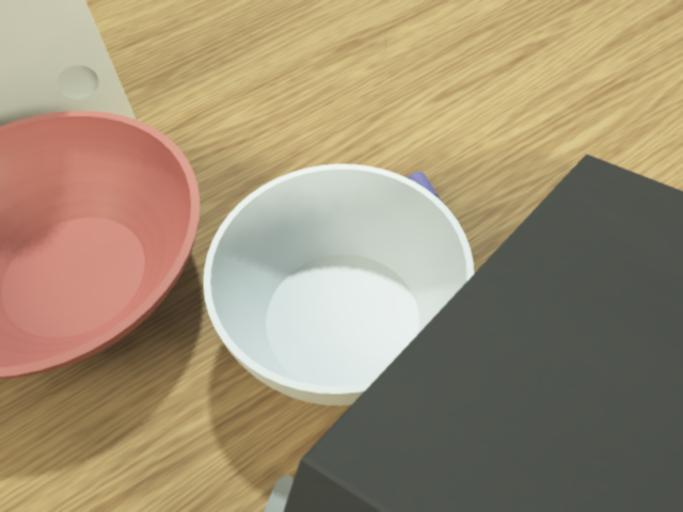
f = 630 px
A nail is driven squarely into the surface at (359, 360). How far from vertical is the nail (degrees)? Roughly 0°
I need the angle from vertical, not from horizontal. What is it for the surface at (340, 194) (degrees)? Roughly 14°
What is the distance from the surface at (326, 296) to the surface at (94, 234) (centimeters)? Roughly 11cm
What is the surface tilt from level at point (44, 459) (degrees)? Roughly 0°
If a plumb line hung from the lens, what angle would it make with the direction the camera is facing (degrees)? Roughly 34°
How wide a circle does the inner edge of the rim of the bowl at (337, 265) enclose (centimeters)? Roughly 9cm
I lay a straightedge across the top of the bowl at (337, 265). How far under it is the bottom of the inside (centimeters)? Roughly 4cm
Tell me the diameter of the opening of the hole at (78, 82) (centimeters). Roughly 2cm
